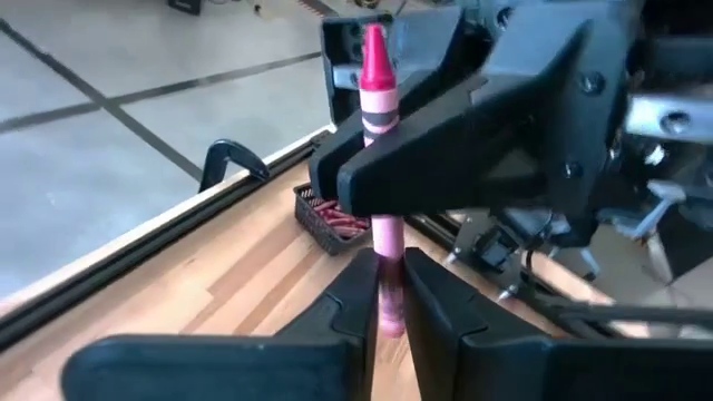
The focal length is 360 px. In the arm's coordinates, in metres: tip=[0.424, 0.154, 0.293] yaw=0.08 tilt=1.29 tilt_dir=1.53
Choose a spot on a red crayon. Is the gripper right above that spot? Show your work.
Red crayon: pixel (377, 84)
Going straight down, the gripper lands at: (392, 266)
Error right in the image ≈ -0.026 m
Error up in the image ≈ 0.005 m
Image right, in the arm's axes = (cos(yaw), sin(yaw)) = (cos(0.08), sin(0.08)) = (0.997, 0.080)
Image up, in the arm's axes = (-sin(yaw), cos(yaw)) = (-0.080, 0.997)
Move = error right × image right + error up × image up = -0.026 × (0.997, 0.080) + 0.005 × (-0.080, 0.997) = (-0.026, 0.003) m
New position = tip + move = (0.424, 0.154) + (-0.026, 0.003) = (0.398, 0.157) m
Length of the move = √((-0.026)² + 0.003²) = 0.026 m
Lined up (within 0.02 m)? 0.026 ≥ 0.02, so no
